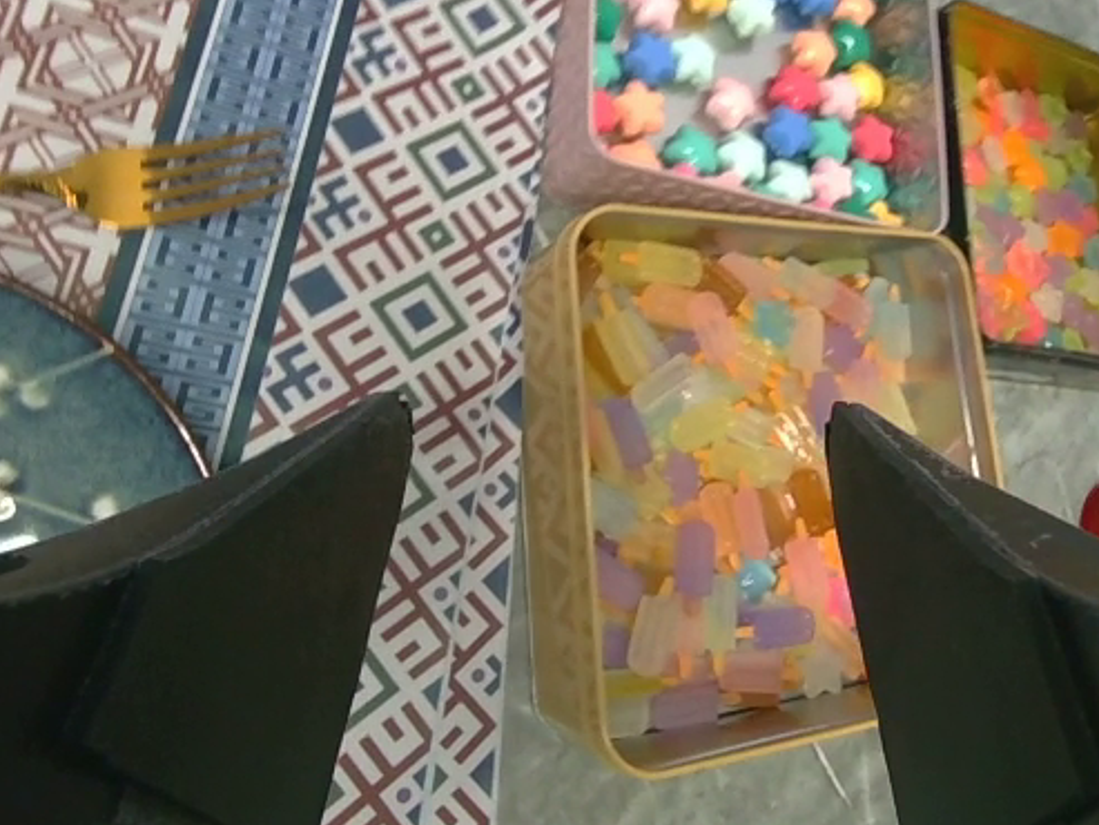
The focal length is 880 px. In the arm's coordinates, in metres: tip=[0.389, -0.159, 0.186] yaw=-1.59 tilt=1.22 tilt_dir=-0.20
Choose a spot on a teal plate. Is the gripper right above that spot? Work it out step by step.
Teal plate: at (54, 415)
Going straight down, the gripper lands at: (410, 497)
Gap right in the picture ≈ -0.104 m
Gap up in the picture ≈ 0.016 m
Picture right, in the arm's axes = (cos(yaw), sin(yaw)) = (cos(-1.59), sin(-1.59)) = (-0.019, -1.000)
Picture up, in the arm's axes = (-sin(yaw), cos(yaw)) = (1.000, -0.019)
Move = gap right × picture right + gap up × picture up = -0.104 × (-0.019, -1.000) + 0.016 × (1.000, -0.019) = (0.018, 0.104) m
Target = tip + move = (0.389, -0.159) + (0.018, 0.104) = (0.407, -0.055) m
Distance to move = √(0.018² + 0.104²) = 0.106 m
Lined up (within 0.02 m)? 0.106 ≥ 0.02, so no
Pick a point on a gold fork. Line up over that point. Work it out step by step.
Gold fork: at (123, 186)
Going straight down, the gripper lands at: (410, 497)
Gap right in the picture ≈ -0.101 m
Gap up in the picture ≈ 0.091 m
Picture right, in the arm's axes = (cos(yaw), sin(yaw)) = (cos(-1.59), sin(-1.59)) = (-0.019, -1.000)
Picture up, in the arm's axes = (-sin(yaw), cos(yaw)) = (1.000, -0.019)
Move = gap right × picture right + gap up × picture up = -0.101 × (-0.019, -1.000) + 0.091 × (1.000, -0.019) = (0.093, 0.099) m
Target = tip + move = (0.389, -0.159) + (0.093, 0.099) = (0.482, -0.060) m
Distance to move = √(0.093² + 0.099²) = 0.136 m
Already lined up (within 0.02 m)? 0.136 ≥ 0.02, so no
